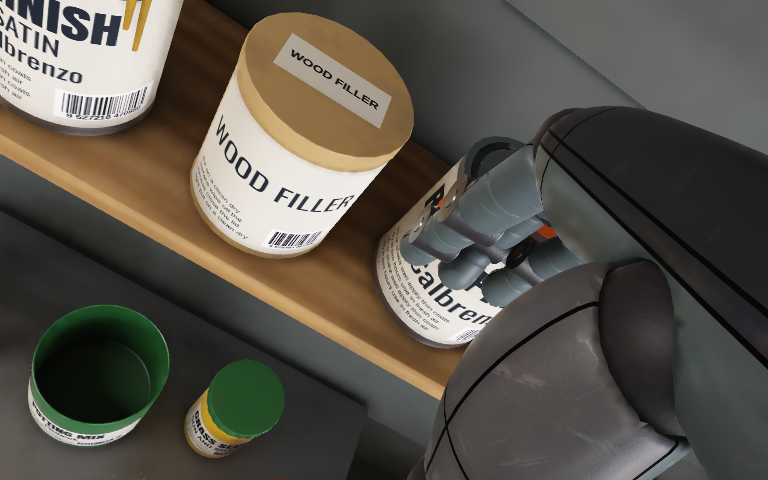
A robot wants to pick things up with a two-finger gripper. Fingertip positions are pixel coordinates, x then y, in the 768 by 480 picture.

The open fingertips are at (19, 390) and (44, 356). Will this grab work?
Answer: No

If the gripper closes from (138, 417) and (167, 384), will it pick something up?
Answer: No

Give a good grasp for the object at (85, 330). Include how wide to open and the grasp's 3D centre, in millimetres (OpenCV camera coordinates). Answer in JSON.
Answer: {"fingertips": [[10, 361], [56, 368]], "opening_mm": 48, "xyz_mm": [-412, 148, 680]}

